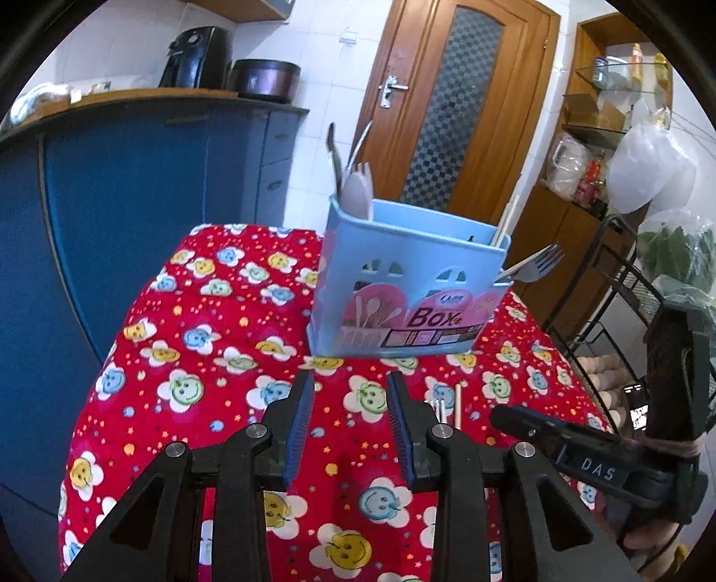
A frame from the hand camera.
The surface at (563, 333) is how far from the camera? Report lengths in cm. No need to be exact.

Close to 73 centimeters.

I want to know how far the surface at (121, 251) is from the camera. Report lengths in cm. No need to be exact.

Around 41 centimeters.

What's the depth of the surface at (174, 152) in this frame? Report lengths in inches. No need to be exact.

18 inches, roughly.

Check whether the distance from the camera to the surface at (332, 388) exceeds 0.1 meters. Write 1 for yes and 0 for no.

1

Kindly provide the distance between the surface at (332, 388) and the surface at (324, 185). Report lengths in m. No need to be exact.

They're about 1.35 meters apart.

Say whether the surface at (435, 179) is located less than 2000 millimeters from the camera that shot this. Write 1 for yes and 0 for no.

1

